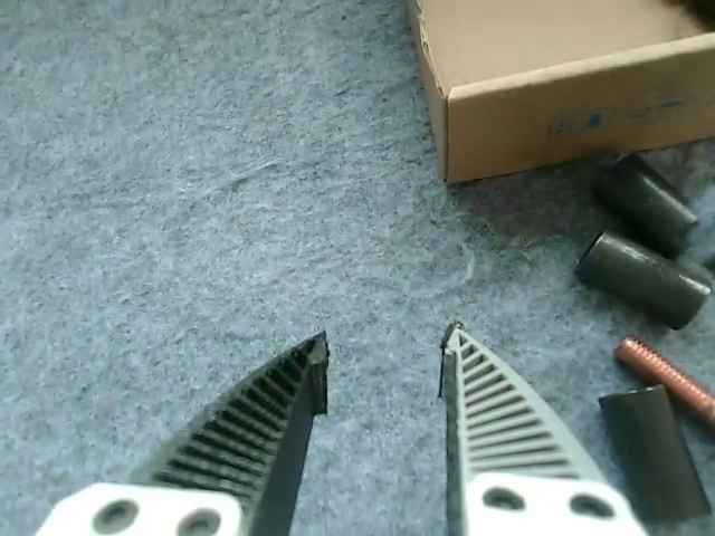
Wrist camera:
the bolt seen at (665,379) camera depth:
14.7 cm
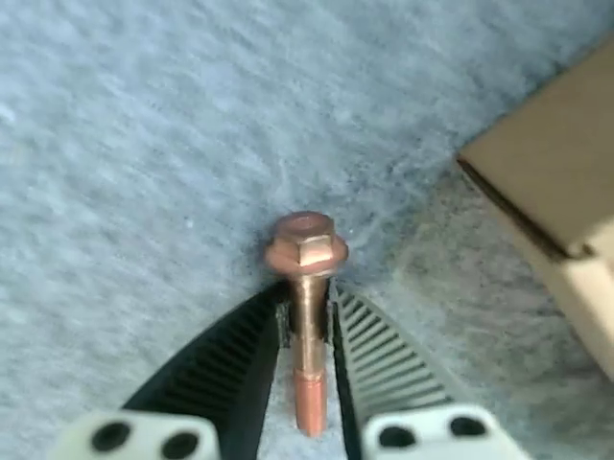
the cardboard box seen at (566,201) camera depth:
6.7 cm
